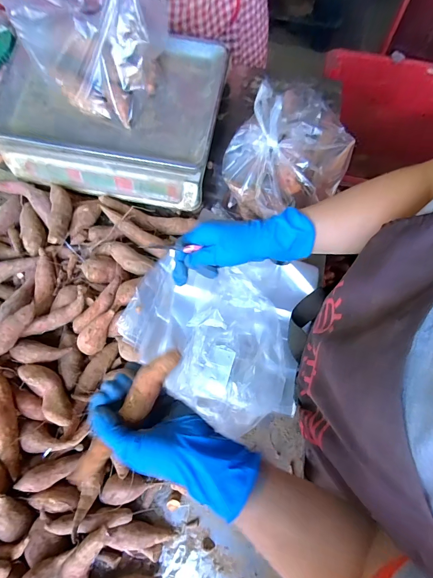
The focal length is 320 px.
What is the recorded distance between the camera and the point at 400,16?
1608 mm

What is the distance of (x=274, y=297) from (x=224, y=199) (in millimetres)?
199

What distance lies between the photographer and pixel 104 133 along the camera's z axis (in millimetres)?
541

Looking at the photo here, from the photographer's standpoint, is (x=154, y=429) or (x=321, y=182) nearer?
(x=154, y=429)

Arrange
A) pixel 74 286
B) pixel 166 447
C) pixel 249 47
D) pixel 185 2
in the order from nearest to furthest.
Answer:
pixel 166 447
pixel 74 286
pixel 185 2
pixel 249 47

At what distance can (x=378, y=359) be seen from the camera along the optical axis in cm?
21.9

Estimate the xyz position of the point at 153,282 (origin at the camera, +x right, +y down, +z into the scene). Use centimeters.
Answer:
(-9.5, -0.4, 49.7)

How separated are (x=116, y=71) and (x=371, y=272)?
1.561 feet

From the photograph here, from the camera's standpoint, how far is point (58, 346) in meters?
0.478

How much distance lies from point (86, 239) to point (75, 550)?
0.448 metres

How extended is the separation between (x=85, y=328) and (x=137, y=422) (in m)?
0.220

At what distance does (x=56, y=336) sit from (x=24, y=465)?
0.616 ft

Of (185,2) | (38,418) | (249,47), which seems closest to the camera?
(38,418)

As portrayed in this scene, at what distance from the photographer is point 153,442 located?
27.4cm

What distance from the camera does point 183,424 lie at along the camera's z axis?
29.4 centimetres

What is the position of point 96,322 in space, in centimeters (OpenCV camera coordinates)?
(-17.2, 5.3, 46.4)

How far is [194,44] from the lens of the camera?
58.9 centimetres

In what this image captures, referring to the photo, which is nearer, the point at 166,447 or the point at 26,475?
the point at 166,447

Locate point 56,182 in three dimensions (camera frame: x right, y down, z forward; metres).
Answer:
(-0.266, -0.170, 0.571)

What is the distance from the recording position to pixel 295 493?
0.280 metres

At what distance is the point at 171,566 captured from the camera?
0.401m

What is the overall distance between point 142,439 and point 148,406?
34 mm

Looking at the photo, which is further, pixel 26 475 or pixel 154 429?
pixel 26 475
